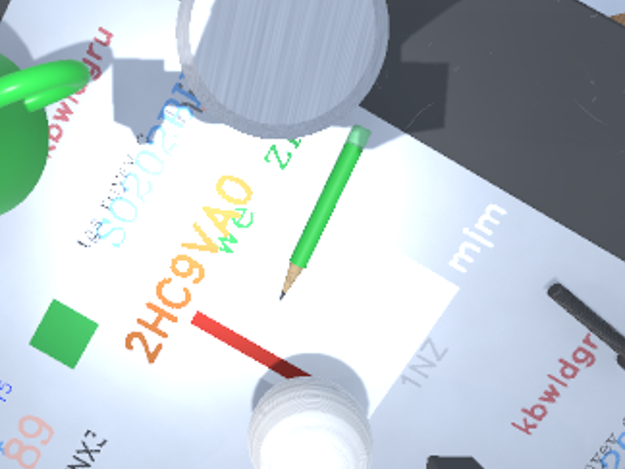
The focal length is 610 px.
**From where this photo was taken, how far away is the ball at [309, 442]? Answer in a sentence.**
The ball at [309, 442] lies at roughly 26.1 centimetres from the camera.

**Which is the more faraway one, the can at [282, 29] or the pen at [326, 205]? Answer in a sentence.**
In terms of distance to the camera, between the can at [282, 29] and the pen at [326, 205] the larger belongs to the pen.

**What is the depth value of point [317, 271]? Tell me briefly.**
Measured from the camera, point [317, 271] is 30.1 centimetres away.

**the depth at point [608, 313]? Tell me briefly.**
The distance between the lens and point [608, 313] is 31.9 centimetres.

